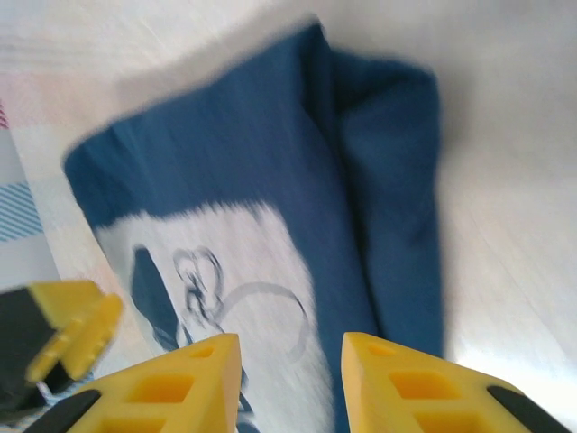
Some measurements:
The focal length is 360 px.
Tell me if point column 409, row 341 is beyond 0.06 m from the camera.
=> Yes.
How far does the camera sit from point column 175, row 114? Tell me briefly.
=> Somewhere near 0.172 m.
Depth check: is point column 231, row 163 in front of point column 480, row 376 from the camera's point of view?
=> No.
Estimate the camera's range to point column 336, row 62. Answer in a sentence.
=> Its depth is about 0.132 m.
